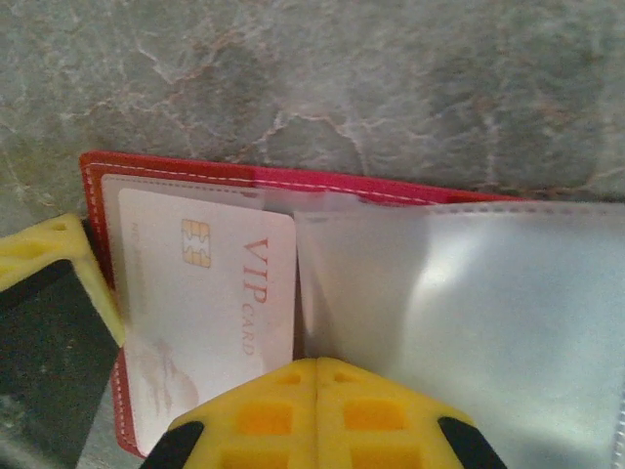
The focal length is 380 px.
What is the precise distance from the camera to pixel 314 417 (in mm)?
64

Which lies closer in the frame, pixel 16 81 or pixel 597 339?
pixel 597 339

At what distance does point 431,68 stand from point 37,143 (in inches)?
4.66

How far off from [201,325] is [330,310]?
41 mm

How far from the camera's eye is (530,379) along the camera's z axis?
74 mm

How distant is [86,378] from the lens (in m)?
0.097

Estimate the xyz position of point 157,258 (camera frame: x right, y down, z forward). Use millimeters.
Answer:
(-45, 8, 107)

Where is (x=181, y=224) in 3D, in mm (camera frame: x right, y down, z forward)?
(-36, -2, 100)

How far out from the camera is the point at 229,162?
0.092 m

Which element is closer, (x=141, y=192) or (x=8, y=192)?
(x=141, y=192)

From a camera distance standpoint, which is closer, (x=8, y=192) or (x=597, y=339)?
(x=597, y=339)

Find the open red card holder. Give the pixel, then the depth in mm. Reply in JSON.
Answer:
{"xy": [177, 171], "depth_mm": 97}

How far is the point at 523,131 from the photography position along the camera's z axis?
6.6 centimetres

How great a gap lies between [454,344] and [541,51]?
0.183 ft

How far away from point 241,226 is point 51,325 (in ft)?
0.154

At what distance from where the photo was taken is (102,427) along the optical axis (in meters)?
0.153

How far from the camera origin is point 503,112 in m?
0.066

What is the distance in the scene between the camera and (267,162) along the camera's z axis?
87 millimetres

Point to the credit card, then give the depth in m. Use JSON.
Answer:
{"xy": [206, 304], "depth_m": 0.104}
